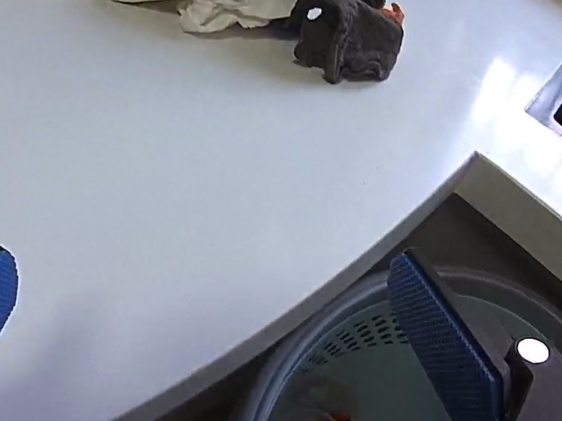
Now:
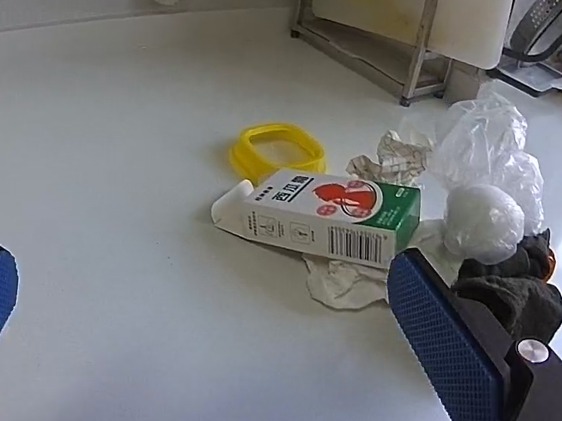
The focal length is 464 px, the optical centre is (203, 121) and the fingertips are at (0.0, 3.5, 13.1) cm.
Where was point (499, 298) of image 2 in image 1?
[328, 4]
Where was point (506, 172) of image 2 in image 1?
out of view
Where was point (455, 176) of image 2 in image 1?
out of view
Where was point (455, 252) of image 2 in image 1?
out of view
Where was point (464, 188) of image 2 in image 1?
out of view
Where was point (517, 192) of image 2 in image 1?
out of view
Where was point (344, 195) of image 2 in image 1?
out of view
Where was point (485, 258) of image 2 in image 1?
out of view
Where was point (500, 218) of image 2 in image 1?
out of view
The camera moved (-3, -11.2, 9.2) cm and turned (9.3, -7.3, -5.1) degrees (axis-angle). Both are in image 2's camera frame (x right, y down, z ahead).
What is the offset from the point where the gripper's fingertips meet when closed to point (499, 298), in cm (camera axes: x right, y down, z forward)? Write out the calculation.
Match in image 1: (328, 4)
Lens distortion: too large to triangulate
Estimated depth ≈ 19.2 cm
Right of the camera ≈ 15.3 cm
Down from the camera ≈ 9.2 cm
From the fingertips = (right, down, depth) - fingertips = (15.3, 9.2, 19.2) - (0.0, 3.5, 13.1) = (15.3, 5.7, 6.1) cm
Between the fingers? no
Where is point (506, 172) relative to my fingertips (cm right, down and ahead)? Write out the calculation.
Match in image 1: out of view, so can't triangulate
Estimated depth ≈ 22.7 cm
Right of the camera ≈ 17.6 cm
Down from the camera ≈ 3.0 cm
From the fingertips = (right, down, depth) - fingertips = (17.6, 3.0, 22.7) - (0.0, 3.5, 13.1) = (17.6, -0.5, 9.6) cm
Between the fingers? no
